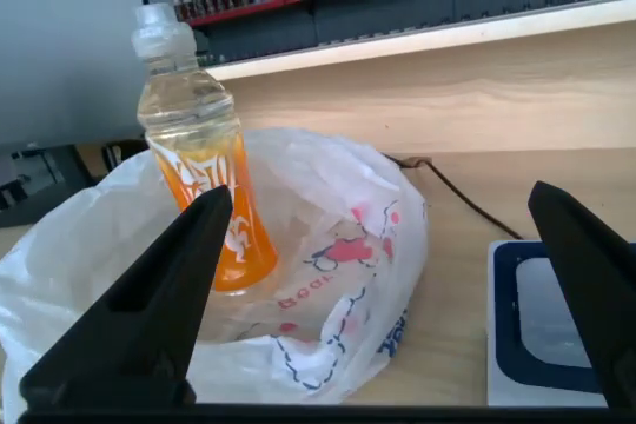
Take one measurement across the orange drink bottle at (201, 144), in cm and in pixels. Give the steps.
True size ~ 6.5 cm
Opposite edges: (159, 164), (240, 127)
Apparent size = sqrt((240 - 159)**2 + (164 - 127)**2) = 89 px
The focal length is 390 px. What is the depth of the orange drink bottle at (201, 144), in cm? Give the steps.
Depth = focal length * true size / apparent size = 390 * 6.5 / 89 = 28.5 cm
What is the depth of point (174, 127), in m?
0.264
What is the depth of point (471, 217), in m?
0.398
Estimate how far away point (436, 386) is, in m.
0.229
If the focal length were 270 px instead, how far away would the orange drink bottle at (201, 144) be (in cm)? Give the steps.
Depth = focal length * true size / apparent size = 270 * 6.5 / 89 = 19.7 cm
